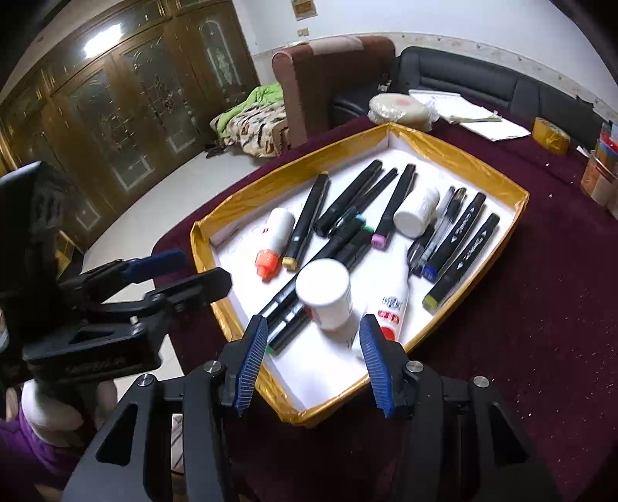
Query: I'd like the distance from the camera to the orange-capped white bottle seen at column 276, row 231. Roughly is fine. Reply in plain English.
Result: From the lens, the orange-capped white bottle seen at column 276, row 231 is about 223 millimetres away.
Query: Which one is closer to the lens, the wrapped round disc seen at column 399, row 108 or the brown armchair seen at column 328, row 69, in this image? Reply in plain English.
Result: Looking at the wrapped round disc seen at column 399, row 108 and the brown armchair seen at column 328, row 69, the camera sits closer to the wrapped round disc.
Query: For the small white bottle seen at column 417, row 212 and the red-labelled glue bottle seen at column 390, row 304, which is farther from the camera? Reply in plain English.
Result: Given the small white bottle seen at column 417, row 212 and the red-labelled glue bottle seen at column 390, row 304, the farther one from the lens is the small white bottle.
